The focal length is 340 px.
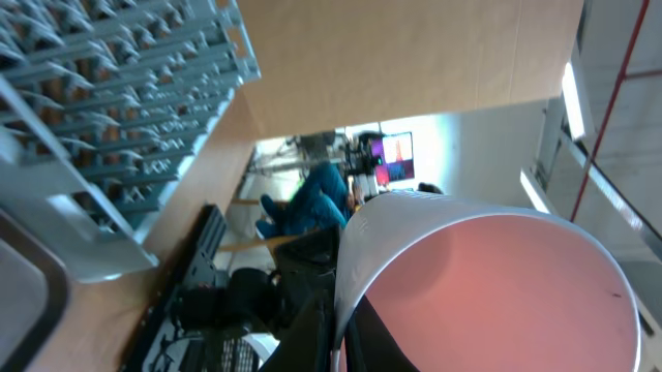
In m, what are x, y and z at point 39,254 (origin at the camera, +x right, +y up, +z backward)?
(-0.283, -0.066, -0.321)

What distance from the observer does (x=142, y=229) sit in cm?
42.7

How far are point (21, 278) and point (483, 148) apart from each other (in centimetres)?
426.0

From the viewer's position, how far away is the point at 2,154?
0.847 ft

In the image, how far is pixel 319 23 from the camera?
0.756 m

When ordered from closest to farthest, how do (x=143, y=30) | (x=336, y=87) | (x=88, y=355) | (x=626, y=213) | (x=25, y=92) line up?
(x=25, y=92)
(x=88, y=355)
(x=143, y=30)
(x=336, y=87)
(x=626, y=213)

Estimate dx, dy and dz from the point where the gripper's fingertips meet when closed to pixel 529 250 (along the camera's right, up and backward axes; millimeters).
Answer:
(67, 12, -17)

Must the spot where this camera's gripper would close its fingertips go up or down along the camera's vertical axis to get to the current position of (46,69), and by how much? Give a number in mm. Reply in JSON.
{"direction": "up", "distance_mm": 130}

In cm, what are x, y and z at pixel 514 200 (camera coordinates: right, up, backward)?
(234.4, -18.4, -432.5)

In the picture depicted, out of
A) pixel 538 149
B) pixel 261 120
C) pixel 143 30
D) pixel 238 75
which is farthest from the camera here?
pixel 538 149

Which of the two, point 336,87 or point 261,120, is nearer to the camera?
point 336,87

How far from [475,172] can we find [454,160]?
0.312 meters

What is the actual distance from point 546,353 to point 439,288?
0.150 feet

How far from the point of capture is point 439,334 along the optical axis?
0.137 metres

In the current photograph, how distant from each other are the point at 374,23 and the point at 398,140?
7.203ft

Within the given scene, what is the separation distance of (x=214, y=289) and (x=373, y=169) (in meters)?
2.259

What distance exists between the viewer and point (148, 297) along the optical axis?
465 mm

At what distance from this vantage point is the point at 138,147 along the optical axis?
15.06 inches

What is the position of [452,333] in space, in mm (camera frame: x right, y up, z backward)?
(48, -59, -135)

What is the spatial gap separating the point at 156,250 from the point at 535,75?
887mm

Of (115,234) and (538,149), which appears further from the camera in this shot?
(538,149)

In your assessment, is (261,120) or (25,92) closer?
(25,92)

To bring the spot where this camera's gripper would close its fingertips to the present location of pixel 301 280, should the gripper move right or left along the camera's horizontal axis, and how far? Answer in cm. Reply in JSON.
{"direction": "left", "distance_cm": 2.9}

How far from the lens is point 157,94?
0.503 metres

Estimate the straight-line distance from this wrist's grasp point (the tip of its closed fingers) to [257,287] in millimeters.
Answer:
388

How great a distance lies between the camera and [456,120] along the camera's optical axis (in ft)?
12.629

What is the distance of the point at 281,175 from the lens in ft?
11.000
